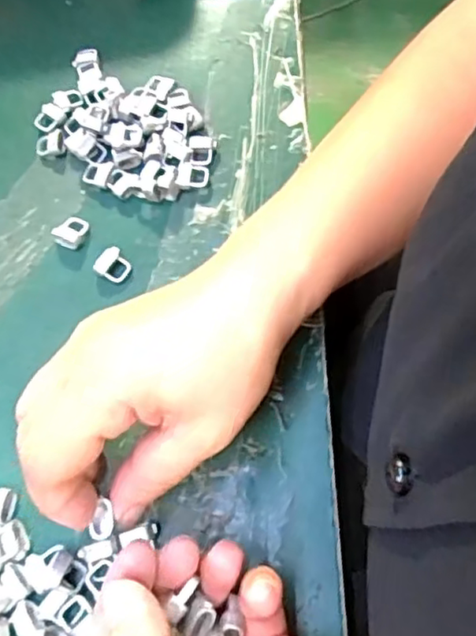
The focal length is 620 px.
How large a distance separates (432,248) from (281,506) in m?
0.142

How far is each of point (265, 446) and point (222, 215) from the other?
0.405 ft

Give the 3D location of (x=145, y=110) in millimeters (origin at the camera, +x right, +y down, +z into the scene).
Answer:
(-54, -121, 355)

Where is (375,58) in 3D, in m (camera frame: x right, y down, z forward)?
(0.300, -0.568, 1.276)

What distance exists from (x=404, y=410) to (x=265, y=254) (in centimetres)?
9.2

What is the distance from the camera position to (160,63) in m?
0.377

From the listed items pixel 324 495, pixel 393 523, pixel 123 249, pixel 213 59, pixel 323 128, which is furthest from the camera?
pixel 323 128

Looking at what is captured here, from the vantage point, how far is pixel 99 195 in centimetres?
34.9

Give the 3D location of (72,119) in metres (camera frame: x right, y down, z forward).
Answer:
(-0.097, -0.117, 0.362)

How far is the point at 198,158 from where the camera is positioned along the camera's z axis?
34.6cm

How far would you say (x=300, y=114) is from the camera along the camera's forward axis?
13.85 inches

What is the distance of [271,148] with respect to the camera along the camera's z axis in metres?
0.349

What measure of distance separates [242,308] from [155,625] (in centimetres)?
10.8

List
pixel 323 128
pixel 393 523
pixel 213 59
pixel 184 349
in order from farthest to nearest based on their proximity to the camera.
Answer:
pixel 323 128
pixel 213 59
pixel 184 349
pixel 393 523

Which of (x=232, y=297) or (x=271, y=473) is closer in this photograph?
(x=232, y=297)

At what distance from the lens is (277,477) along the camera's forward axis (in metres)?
0.290

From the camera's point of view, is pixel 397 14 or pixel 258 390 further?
pixel 397 14

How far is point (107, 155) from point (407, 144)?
0.175m

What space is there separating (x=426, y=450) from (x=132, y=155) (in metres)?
0.238

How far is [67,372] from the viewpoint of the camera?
0.767 feet

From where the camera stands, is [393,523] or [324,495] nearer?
[393,523]

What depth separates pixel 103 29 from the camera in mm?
385

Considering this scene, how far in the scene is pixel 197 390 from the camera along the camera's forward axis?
0.230m
